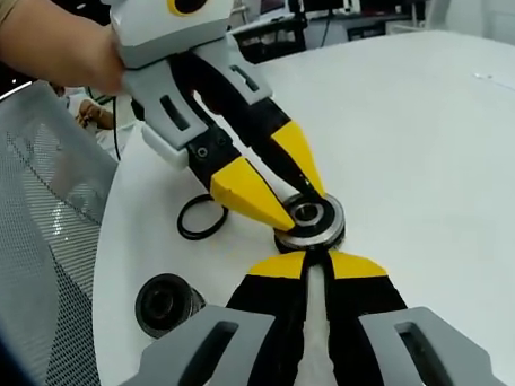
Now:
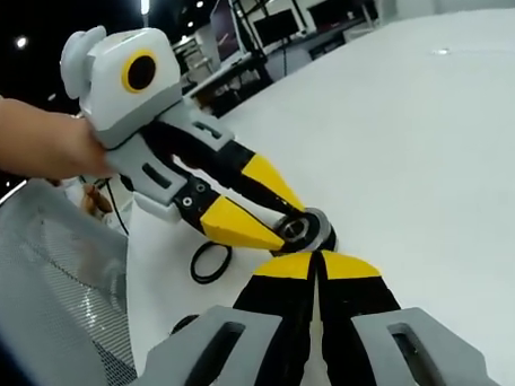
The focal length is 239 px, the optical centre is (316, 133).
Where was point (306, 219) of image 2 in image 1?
[322, 206]
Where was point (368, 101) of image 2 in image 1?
[404, 99]
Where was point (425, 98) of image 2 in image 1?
[460, 117]
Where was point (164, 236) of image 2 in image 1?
[159, 174]
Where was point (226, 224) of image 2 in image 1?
[239, 189]
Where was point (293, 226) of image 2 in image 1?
[305, 208]
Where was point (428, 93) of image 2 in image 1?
[465, 112]
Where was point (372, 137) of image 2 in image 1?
[402, 137]
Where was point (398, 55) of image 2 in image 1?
[440, 64]
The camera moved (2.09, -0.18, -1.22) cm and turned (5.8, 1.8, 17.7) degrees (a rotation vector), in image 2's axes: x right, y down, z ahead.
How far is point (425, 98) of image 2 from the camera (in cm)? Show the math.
Match in image 1: (460, 117)
Lens distortion: too large to triangulate
Depth by eye ≈ 26.2 cm
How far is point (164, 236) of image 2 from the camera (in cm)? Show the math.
Match in image 1: (159, 174)
Lens distortion: too large to triangulate
Depth by eye ≈ 21.8 cm
